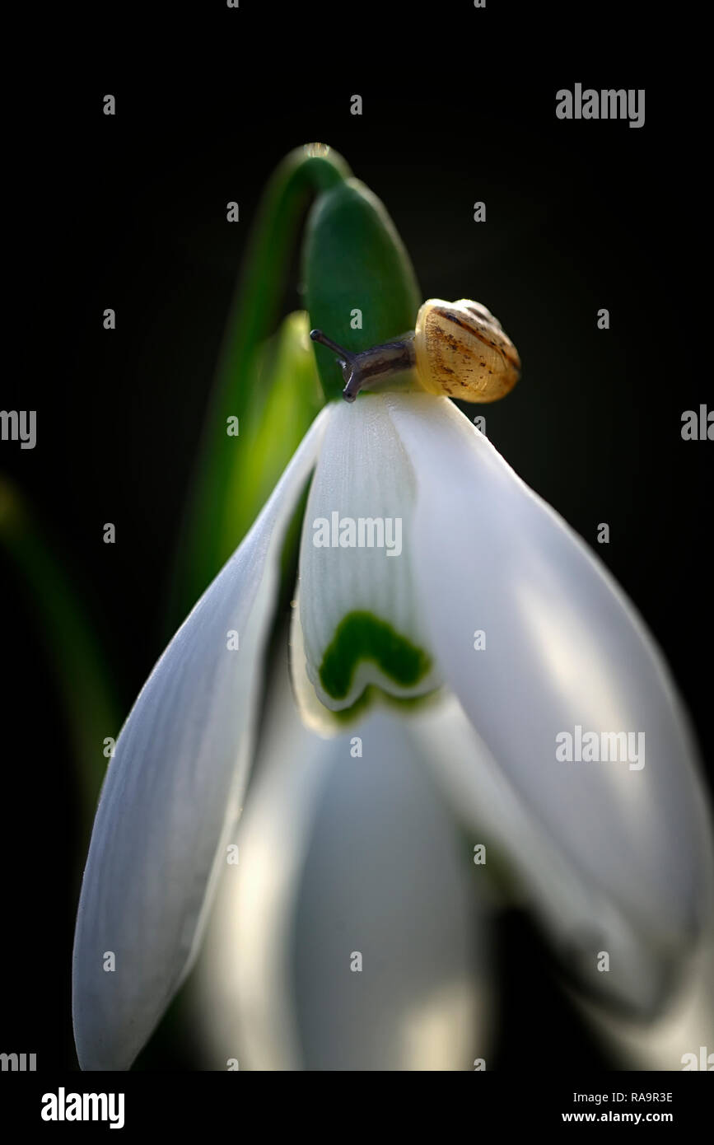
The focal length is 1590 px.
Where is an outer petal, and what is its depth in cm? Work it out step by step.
Position in the image: (174, 796)
Edges: (91, 1066), (325, 411)
Size in the image = sqrt((325 - 91)**2 + (1066 - 411)**2) = 696 px
Physical size ~ 2.5 cm
Depth = focal length * physical size / size in the image = 1590 * 2.5 / 696 = 5.7 cm
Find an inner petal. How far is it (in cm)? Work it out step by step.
Position in the image: (361, 566)
Edges: (359, 399), (361, 694)
Size in the image = sqrt((361 - 359)**2 + (694 - 399)**2) = 295 px
Physical size ~ 1.1 cm
Depth = focal length * physical size / size in the image = 1590 * 1.1 / 295 = 5.9 cm
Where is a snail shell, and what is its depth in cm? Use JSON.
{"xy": [464, 352], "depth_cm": 6.3}
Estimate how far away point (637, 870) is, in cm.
5.4
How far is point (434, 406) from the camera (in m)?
0.063
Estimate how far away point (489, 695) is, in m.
0.056
